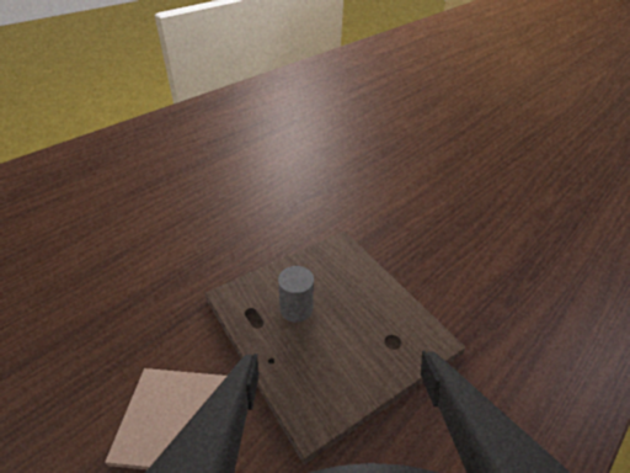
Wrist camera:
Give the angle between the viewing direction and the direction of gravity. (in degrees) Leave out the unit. 47
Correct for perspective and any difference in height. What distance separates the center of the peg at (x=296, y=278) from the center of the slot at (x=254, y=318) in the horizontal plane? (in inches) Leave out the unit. 1.1
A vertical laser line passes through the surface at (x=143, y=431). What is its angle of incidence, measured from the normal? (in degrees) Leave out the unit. 0
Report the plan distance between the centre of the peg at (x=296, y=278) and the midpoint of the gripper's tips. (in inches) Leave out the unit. 3.2
